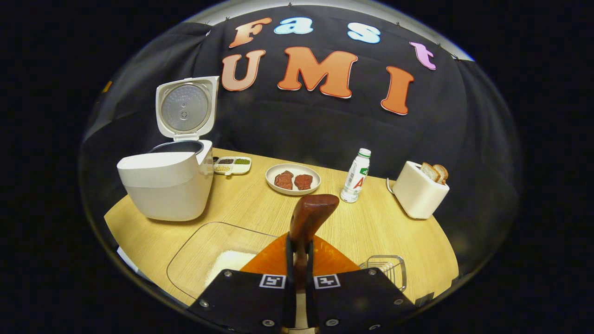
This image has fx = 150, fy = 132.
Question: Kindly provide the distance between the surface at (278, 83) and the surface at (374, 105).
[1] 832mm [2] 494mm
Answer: 2

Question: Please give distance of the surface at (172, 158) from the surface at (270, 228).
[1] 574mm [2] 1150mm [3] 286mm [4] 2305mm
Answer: 3

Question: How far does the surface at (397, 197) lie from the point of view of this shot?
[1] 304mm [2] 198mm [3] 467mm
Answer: 3

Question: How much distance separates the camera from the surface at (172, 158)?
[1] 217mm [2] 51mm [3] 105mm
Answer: 1

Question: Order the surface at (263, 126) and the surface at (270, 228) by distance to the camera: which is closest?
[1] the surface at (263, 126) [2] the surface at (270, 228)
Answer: 2

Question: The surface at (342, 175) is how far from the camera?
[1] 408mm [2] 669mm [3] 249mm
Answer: 2

